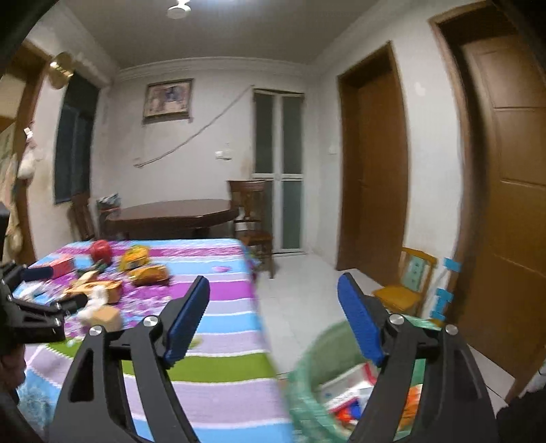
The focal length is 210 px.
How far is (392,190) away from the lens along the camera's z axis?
142.1 cm

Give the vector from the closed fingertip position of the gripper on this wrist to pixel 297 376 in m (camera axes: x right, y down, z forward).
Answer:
(0.024, 0.125, 0.053)

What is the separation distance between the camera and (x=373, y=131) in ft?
5.121

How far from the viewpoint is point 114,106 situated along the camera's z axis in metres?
1.637

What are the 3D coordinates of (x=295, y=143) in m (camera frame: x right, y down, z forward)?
(0.241, -0.958, 2.284)

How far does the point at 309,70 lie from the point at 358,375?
9.398 feet

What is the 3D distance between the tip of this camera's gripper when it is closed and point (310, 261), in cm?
217.2

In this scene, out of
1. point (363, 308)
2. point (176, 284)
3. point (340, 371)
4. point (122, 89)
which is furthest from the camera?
point (122, 89)

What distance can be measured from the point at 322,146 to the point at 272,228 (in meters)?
1.112

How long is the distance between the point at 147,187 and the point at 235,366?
2.297 meters

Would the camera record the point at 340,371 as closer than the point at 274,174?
Yes

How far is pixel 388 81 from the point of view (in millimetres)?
1219

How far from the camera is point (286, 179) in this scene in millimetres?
2349

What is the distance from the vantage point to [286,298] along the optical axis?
5.042 feet

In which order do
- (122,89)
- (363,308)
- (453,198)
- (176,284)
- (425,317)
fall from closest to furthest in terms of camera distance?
1. (363,308)
2. (176,284)
3. (453,198)
4. (425,317)
5. (122,89)

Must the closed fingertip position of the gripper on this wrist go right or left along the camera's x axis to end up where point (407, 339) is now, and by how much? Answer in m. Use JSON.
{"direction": "right", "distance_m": 0.049}

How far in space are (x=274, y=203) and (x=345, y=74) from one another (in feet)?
5.322

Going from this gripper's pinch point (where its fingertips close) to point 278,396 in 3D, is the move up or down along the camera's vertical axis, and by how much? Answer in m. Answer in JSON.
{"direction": "down", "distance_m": 0.140}

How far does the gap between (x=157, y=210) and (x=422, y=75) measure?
2.019 m

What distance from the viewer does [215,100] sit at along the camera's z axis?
1.948 meters

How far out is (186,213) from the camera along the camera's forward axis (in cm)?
121.5

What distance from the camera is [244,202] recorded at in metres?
2.114

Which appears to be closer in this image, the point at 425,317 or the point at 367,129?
the point at 425,317

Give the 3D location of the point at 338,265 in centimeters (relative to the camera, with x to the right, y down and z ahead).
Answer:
(63.1, 38.9, 198.4)

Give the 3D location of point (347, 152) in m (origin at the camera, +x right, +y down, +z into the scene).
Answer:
(0.666, -0.682, 1.768)

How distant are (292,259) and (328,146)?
1301mm

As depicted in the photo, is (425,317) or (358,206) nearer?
(425,317)
